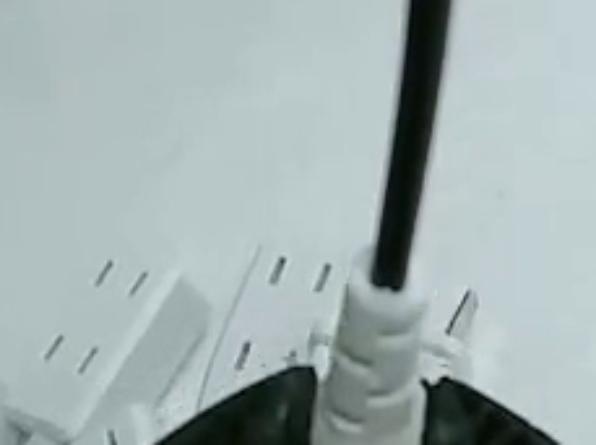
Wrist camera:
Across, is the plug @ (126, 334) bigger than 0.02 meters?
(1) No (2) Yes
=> 2
